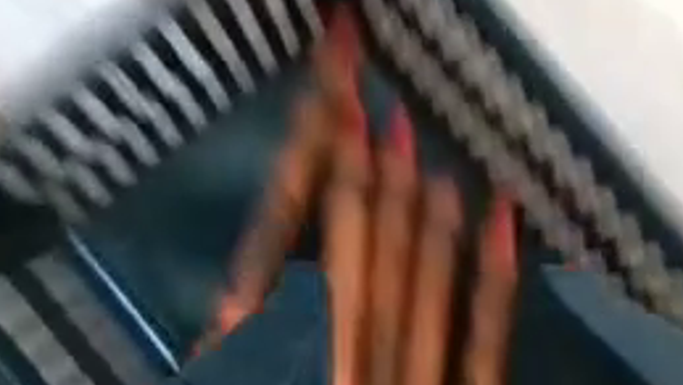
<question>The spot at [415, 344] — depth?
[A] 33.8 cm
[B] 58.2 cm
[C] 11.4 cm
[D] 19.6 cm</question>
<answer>D</answer>
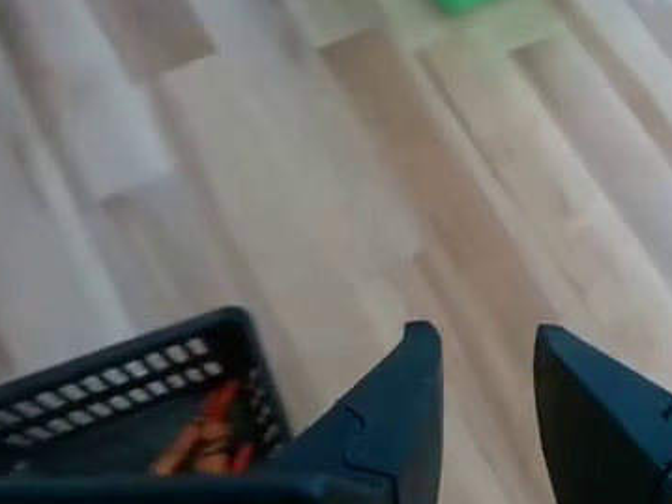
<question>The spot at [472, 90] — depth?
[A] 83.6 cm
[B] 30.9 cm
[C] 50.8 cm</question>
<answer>B</answer>
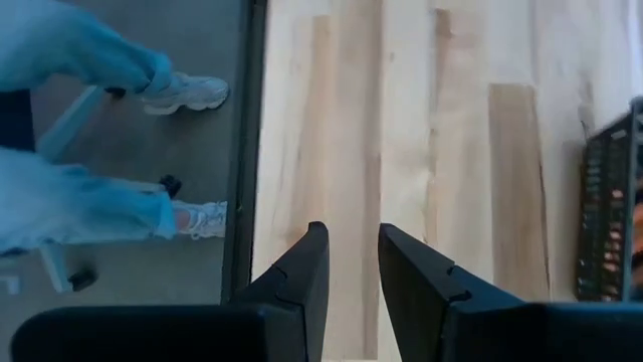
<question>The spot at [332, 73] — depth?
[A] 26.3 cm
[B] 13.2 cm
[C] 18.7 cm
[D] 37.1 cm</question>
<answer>A</answer>
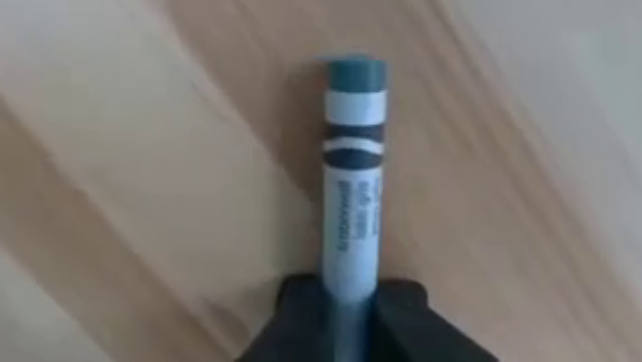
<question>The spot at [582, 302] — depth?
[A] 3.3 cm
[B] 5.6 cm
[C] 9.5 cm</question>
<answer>C</answer>
